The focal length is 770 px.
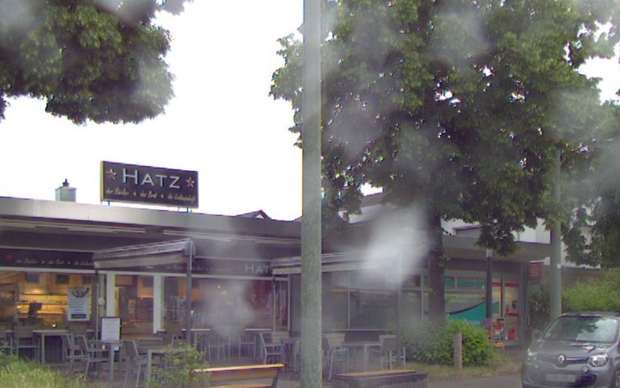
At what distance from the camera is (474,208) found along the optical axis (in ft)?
65.2

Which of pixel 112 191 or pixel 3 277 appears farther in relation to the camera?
pixel 3 277

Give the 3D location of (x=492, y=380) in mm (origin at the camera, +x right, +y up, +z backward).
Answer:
(3568, -3520, -15058)

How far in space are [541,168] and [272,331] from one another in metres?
8.41

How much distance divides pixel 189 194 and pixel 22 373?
935 centimetres

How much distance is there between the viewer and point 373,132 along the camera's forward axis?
1872 centimetres

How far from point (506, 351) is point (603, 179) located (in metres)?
5.92

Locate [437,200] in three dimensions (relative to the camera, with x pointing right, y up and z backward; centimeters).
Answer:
(319, -19, -1966)

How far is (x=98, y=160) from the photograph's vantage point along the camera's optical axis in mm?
19990

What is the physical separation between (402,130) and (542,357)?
6.49 meters

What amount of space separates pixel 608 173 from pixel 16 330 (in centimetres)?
1806

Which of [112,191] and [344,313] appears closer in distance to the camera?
[112,191]

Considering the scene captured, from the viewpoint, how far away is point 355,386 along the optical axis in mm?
12029

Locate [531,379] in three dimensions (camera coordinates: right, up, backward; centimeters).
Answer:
(395, -320, -1379)

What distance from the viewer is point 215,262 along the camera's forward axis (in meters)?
22.8

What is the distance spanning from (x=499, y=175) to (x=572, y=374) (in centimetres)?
697

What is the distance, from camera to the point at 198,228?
21075 millimetres

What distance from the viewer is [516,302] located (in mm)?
30358

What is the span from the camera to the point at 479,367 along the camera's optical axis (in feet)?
58.6

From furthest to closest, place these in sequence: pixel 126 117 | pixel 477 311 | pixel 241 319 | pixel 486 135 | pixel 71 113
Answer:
1. pixel 477 311
2. pixel 241 319
3. pixel 486 135
4. pixel 71 113
5. pixel 126 117

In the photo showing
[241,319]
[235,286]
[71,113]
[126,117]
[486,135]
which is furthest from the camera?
[235,286]

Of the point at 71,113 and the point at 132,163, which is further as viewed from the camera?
the point at 132,163

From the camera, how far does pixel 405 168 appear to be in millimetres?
20076
